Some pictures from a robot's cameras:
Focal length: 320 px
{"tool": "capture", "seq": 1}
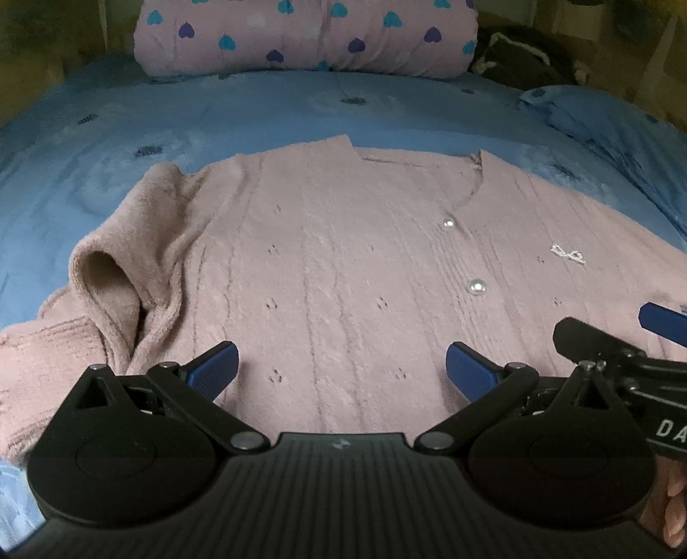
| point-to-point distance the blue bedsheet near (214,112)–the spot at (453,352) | 50.5 cm. |
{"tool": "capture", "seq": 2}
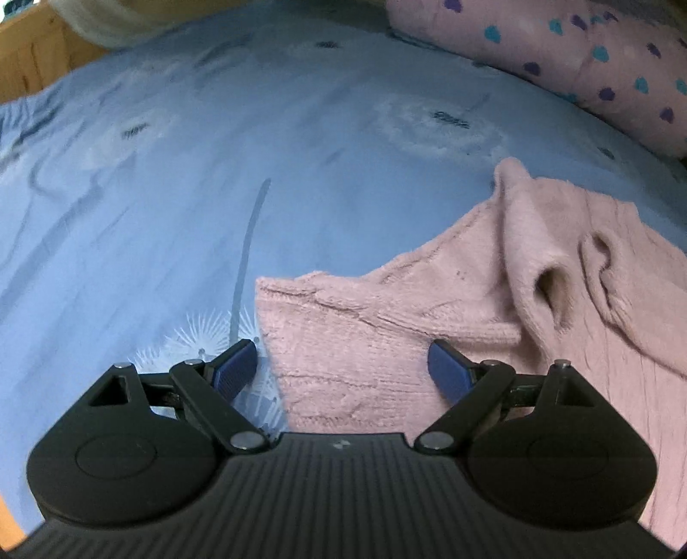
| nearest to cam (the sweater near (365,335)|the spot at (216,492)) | The spot at (216,492). |
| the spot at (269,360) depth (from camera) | 14.7 cm. |
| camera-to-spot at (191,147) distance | 28.4 cm. |
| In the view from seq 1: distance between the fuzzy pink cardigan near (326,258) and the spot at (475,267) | 10.9 cm. |
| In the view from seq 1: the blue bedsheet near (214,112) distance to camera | 45.2 cm. |
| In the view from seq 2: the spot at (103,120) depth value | 32.4 cm. |
